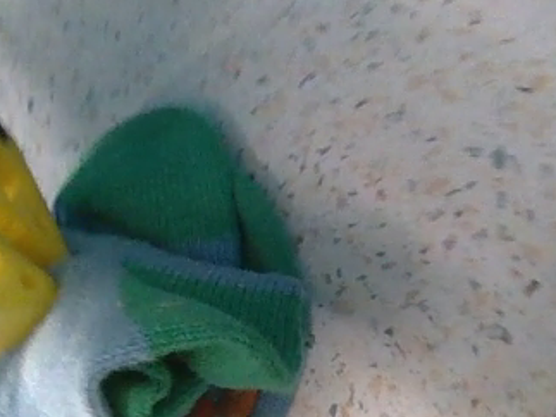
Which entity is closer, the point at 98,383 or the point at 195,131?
the point at 98,383

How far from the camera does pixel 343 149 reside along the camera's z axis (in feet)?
0.560

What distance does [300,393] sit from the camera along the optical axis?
6.39 inches

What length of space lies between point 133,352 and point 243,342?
0.067 ft

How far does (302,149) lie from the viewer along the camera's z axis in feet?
0.578

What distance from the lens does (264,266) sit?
6.61 inches

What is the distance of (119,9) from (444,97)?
112mm

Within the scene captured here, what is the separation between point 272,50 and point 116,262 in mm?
74

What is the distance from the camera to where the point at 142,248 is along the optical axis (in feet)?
0.527

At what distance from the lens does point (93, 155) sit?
191mm

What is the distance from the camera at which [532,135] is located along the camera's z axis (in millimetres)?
150

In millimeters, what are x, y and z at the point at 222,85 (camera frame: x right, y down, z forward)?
(-16, -34, 193)

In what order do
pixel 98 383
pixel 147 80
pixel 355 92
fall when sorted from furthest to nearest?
1. pixel 147 80
2. pixel 355 92
3. pixel 98 383

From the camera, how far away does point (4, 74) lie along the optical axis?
240mm

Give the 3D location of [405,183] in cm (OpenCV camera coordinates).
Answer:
(3.0, -0.6, 16.1)

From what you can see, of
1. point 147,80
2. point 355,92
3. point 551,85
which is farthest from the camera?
point 147,80

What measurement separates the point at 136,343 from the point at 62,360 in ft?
0.069

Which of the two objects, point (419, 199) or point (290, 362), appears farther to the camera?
point (419, 199)

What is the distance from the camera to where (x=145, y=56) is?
20.9 cm

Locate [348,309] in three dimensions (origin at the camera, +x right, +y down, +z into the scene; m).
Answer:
(0.017, 0.024, 0.161)

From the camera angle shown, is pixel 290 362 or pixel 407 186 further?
pixel 407 186

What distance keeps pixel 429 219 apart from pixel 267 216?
0.041 metres

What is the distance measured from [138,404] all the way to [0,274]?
3.8cm
